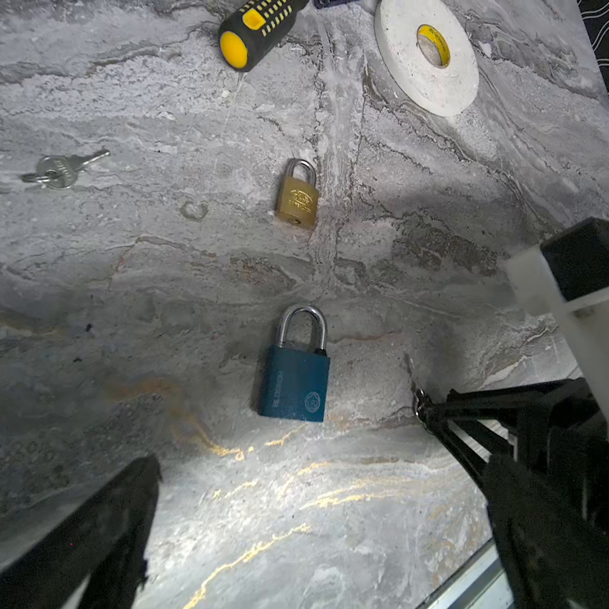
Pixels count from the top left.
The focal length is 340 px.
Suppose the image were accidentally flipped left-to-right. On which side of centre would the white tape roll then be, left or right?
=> Left.
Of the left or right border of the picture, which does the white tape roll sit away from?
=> Left.
